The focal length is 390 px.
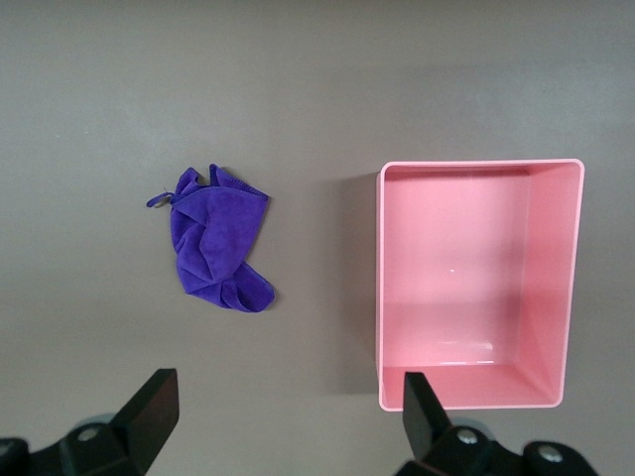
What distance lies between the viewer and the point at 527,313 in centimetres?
56.7

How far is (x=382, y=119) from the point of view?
21.11 inches

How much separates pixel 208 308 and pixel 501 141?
493mm

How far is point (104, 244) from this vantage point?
567mm

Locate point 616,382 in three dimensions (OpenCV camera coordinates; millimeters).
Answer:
(468, 225, 600)

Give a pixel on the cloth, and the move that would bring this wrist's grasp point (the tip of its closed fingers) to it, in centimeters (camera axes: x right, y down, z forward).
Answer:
[218, 242], offset (-12.8, -5.6, 36.3)

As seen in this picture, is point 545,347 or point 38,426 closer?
point 545,347

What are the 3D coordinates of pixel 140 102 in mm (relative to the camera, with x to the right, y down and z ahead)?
(-251, -192, 533)

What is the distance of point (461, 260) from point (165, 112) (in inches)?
18.76

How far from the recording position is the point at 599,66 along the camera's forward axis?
52.4 cm

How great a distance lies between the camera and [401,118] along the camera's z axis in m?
0.536

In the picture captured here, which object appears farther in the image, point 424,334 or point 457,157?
point 424,334

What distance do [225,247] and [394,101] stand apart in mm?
309

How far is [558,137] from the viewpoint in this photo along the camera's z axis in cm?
54.0

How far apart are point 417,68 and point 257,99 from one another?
22.4cm

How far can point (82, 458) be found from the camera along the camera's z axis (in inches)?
3.75

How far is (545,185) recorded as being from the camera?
0.525 metres
